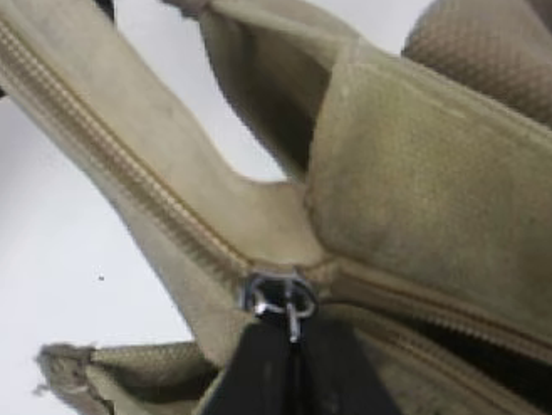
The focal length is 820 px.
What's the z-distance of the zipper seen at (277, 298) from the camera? Roughly 117 mm.
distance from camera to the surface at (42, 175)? It's roughly 422 mm from the lens.
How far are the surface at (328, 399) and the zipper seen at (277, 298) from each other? It's about 26 mm.
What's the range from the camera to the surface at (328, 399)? The surface at (328, 399) sits about 94 mm away.
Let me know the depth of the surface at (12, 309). About 432 mm.
